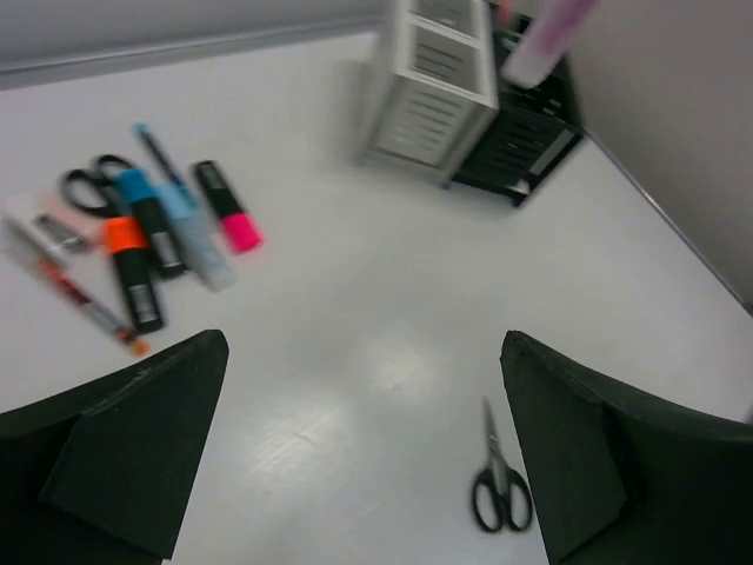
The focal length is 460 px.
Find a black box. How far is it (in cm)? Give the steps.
Location: (522, 135)
Endpoints: (500, 193), (564, 58)
Size in pixels = sqrt((564 - 500)**2 + (193 - 58)**2) = 149 px
True size ~ 17.1 cm
Distance from the camera = focal length * true size / size in pixels = 460 * 17.1 / 149 = 52.8 cm
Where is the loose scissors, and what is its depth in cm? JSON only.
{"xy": [500, 489], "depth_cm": 40.5}
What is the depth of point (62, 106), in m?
0.438
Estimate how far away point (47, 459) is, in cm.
7.0
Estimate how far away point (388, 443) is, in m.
0.393
